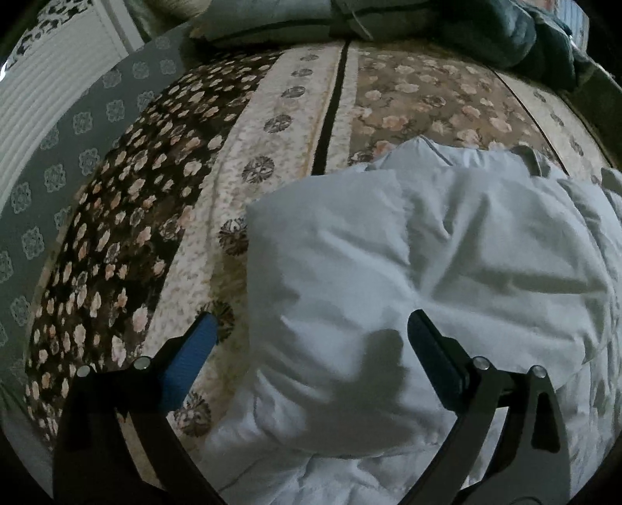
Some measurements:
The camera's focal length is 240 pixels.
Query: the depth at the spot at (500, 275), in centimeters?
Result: The spot at (500, 275) sits about 11.2cm away.
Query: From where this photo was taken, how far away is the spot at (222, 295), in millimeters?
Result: I'd say 234mm.
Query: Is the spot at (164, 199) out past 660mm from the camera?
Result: No.
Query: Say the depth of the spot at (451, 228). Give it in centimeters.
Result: That's 13.2cm.
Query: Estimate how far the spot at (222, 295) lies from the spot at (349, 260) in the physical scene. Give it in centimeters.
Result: That's roughly 15.2cm.
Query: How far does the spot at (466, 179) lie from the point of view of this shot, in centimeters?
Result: It's roughly 14.0cm from the lens.
